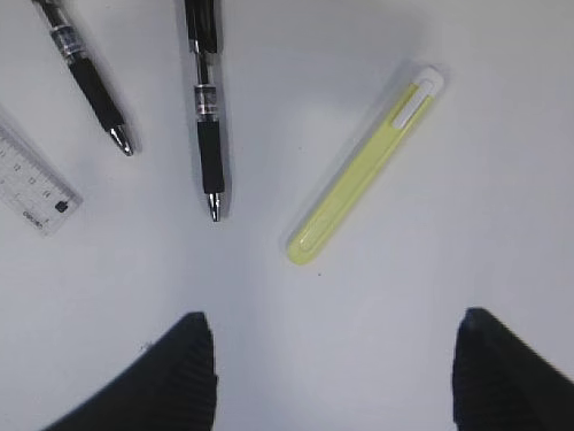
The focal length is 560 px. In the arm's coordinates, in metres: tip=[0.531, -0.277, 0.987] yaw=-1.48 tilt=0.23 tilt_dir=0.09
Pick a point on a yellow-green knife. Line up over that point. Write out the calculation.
Yellow-green knife: at (365, 167)
Going straight down, the gripper lands at: (325, 184)
Gap right in the image ≈ 0.022 m
Gap up in the image ≈ 0.010 m
Image right, in the arm's axes = (cos(yaw), sin(yaw)) = (cos(-1.48), sin(-1.48)) = (0.091, -0.996)
Image up, in the arm's axes = (-sin(yaw), cos(yaw)) = (0.996, 0.091)
Move = gap right × image right + gap up × image up = 0.022 × (0.091, -0.996) + 0.010 × (0.996, 0.091) = (0.012, -0.021) m
New position = tip + move = (0.531, -0.277) + (0.012, -0.021) = (0.543, -0.298) m
Distance to move = √(0.012² + (-0.021)²) = 0.024 m
Lined up already (within 0.02 m)? 0.024 ≥ 0.02, so no
